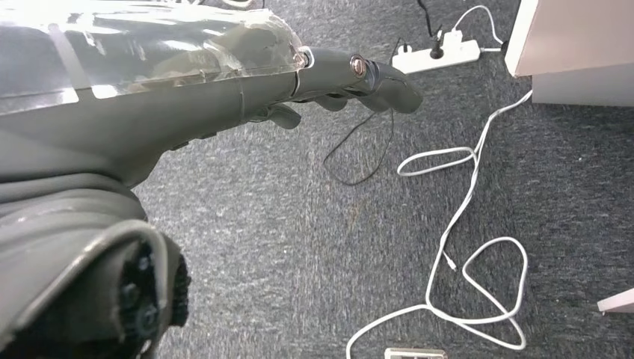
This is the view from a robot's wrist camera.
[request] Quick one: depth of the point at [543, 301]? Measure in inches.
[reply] 27
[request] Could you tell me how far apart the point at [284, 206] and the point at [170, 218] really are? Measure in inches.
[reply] 12
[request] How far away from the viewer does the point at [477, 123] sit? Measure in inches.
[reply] 33
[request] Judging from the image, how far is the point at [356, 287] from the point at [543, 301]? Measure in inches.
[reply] 16
